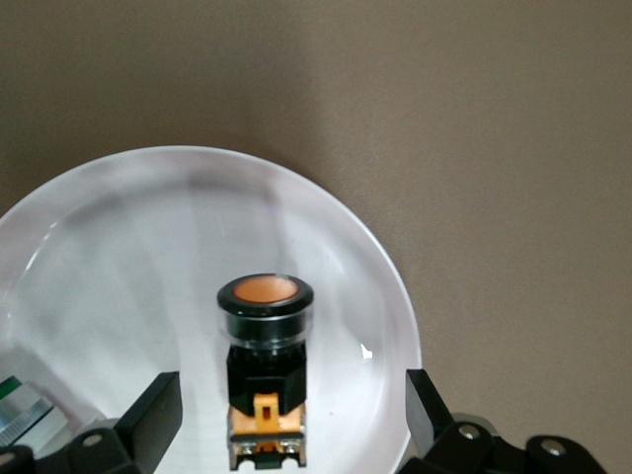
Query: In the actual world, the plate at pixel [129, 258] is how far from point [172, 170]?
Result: 4.2 cm
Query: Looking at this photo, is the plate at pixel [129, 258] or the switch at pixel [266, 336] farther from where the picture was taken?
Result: the plate
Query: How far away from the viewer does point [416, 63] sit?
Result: 16.0 cm
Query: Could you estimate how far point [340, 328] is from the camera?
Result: 16.9 cm
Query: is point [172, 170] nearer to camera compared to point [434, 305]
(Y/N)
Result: Y
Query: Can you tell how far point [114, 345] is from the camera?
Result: 16.3 cm
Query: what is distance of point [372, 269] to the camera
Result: 16.2 cm
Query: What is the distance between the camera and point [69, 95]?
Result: 15.1 cm
